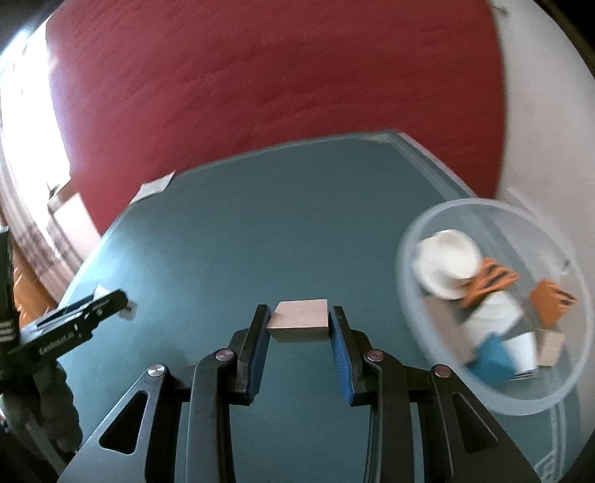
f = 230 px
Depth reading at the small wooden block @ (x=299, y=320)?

around 10.5 centimeters

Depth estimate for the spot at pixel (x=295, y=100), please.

around 49.5 centimeters

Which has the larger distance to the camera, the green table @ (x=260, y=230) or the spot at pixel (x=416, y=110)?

the spot at pixel (x=416, y=110)

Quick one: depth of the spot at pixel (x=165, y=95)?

around 44.8 centimeters

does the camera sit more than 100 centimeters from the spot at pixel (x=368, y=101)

no

